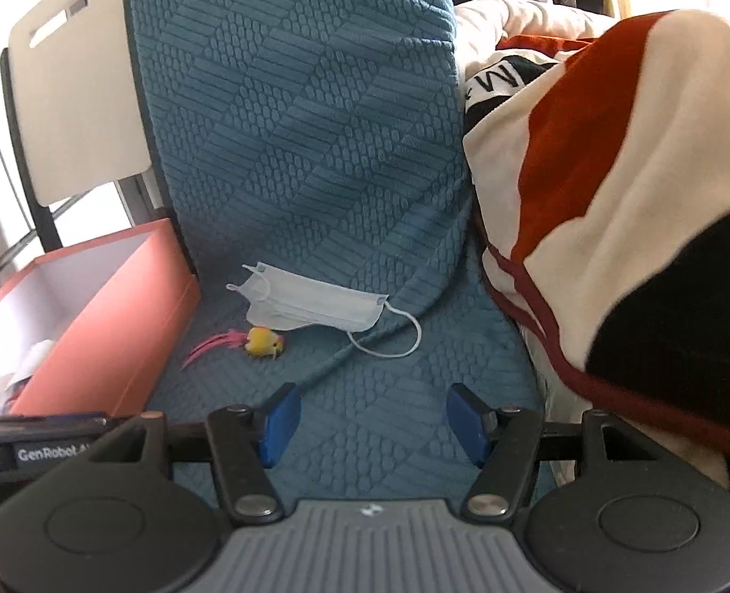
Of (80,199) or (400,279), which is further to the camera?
(80,199)

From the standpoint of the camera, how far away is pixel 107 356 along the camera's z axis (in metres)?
0.31

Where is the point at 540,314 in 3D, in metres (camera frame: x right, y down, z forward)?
(0.098, 0.010, 0.206)

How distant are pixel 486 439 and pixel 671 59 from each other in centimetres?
21.6

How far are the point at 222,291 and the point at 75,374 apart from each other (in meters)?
0.24

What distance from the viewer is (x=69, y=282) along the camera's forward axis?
490 millimetres

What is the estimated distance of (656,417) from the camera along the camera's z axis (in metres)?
0.12

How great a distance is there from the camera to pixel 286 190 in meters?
0.42

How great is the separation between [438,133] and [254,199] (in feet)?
0.70

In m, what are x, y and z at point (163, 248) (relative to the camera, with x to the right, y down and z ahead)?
(-0.237, -0.056, 0.421)

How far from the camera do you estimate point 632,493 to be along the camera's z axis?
0.164ft

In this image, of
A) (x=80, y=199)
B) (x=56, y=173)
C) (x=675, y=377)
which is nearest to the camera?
(x=675, y=377)

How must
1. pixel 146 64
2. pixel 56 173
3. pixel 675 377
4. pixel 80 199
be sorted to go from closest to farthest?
pixel 675 377 → pixel 146 64 → pixel 56 173 → pixel 80 199

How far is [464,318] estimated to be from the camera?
38.2 centimetres

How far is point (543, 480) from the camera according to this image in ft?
0.74

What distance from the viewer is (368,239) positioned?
0.44m

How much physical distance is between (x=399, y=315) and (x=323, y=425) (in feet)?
0.45

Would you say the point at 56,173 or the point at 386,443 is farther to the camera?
the point at 56,173

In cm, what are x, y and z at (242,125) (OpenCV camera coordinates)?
(-13.2, -18.4, 38.7)

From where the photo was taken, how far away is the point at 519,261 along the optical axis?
27.6cm

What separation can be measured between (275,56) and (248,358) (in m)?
0.31

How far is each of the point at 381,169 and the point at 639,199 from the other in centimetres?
29.2

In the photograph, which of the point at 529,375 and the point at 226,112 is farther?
the point at 226,112
